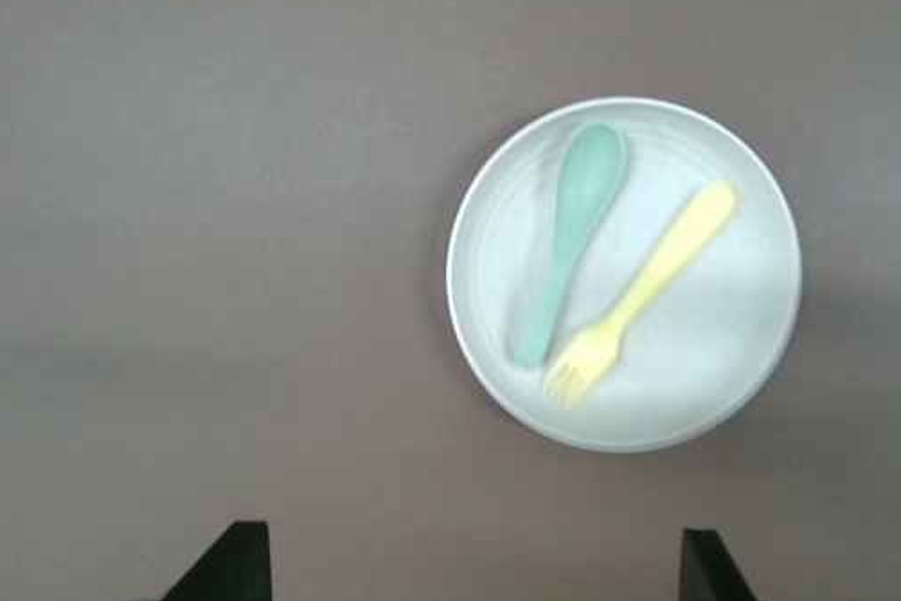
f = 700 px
**what's the real distance the grey-green spoon near <592, 168> to the smooth pale-yellow fork near <588, 357>**
109 millimeters

**the plate near <704, 348>, width**
204 millimeters

**distance camera the grey-green spoon near <592, 168>**
392 millimeters

